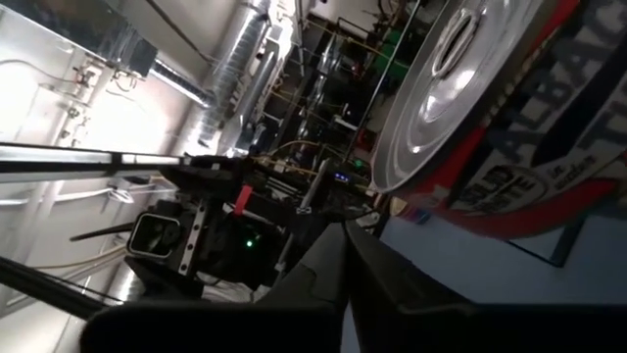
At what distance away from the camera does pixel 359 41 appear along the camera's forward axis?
16.798 feet

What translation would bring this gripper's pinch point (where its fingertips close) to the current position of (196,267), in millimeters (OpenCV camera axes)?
(-127, 69, 202)

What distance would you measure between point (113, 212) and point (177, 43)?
6.720ft

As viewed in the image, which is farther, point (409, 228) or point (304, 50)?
point (304, 50)

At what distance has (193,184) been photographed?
31.7cm

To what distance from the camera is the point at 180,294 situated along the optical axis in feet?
0.911

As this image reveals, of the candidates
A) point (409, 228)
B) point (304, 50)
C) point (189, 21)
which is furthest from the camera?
point (304, 50)

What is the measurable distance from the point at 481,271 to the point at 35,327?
15.184 ft

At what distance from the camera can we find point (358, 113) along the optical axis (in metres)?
5.673

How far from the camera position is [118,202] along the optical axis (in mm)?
3654

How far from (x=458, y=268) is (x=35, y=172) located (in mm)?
2840

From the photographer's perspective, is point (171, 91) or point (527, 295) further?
point (171, 91)

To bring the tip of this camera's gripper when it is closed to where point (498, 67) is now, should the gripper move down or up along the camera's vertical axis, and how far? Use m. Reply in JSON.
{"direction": "up", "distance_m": 0.035}

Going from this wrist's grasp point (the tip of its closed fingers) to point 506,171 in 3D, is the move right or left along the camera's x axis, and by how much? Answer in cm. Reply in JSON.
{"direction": "right", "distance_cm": 2.3}

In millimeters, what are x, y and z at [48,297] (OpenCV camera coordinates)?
(-557, 250, 662)

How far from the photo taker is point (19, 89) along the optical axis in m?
2.422

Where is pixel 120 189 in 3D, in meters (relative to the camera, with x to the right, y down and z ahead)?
(-2.147, 0.135, 3.511)

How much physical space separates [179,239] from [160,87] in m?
3.799

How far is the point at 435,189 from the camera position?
6.7cm

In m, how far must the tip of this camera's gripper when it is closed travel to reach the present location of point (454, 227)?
0.350

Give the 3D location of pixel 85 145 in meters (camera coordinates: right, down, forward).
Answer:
(-2.244, -0.311, 3.100)

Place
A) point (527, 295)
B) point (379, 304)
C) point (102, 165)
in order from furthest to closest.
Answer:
point (102, 165) → point (527, 295) → point (379, 304)

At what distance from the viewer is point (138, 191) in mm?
3672

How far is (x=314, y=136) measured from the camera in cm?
566.5

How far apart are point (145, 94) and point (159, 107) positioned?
285 millimetres

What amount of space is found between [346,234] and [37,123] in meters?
3.504

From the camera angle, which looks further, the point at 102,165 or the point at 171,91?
the point at 171,91
